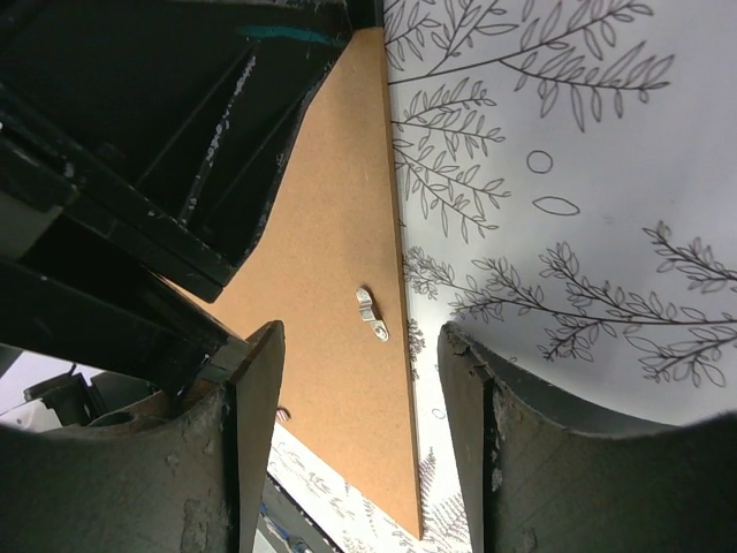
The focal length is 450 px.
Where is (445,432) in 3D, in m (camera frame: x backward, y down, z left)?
(-0.175, 0.060, -0.031)

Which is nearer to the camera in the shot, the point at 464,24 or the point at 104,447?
the point at 104,447

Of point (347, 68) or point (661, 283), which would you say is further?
point (347, 68)

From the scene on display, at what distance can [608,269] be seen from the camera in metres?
0.105

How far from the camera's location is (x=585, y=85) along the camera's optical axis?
9.4 centimetres

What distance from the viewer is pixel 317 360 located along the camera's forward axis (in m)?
0.230

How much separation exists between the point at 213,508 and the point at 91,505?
34 mm

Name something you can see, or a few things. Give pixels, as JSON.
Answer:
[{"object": "metal hanger", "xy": [370, 312]}]

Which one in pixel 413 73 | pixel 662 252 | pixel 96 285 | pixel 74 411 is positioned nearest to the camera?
pixel 96 285

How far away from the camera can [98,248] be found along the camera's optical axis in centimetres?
8.0

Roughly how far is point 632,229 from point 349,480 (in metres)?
0.214

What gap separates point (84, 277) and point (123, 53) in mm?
39

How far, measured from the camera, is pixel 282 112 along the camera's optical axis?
0.389 ft

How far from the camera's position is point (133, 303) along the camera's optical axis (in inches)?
3.07

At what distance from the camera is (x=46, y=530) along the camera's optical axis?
4.4cm

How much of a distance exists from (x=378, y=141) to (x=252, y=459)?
3.87 inches

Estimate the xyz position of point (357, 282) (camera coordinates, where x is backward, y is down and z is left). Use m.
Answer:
(-0.179, 0.002, 0.004)

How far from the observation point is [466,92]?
0.378 ft
